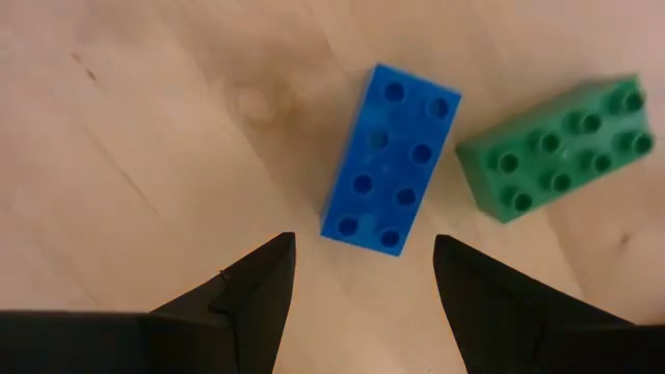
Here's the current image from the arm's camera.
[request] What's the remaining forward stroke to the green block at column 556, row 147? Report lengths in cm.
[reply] 3 cm
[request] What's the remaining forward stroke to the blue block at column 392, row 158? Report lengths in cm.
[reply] 2 cm
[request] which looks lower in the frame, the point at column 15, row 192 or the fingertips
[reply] the fingertips
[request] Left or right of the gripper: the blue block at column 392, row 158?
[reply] right
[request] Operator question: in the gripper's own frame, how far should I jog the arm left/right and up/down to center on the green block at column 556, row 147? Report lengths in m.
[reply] 0.07 m right, 0.03 m up
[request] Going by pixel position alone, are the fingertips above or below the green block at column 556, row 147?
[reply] below
